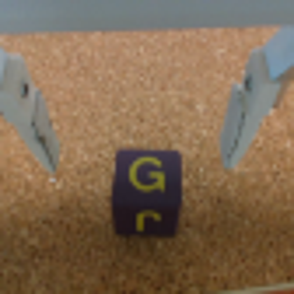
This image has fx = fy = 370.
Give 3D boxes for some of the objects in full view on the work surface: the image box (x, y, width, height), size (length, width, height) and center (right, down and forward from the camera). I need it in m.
dark purple cube: [112, 150, 70, 84], [0.035, 0.034, 0.036], [0.000, 0.027, 0.202] m

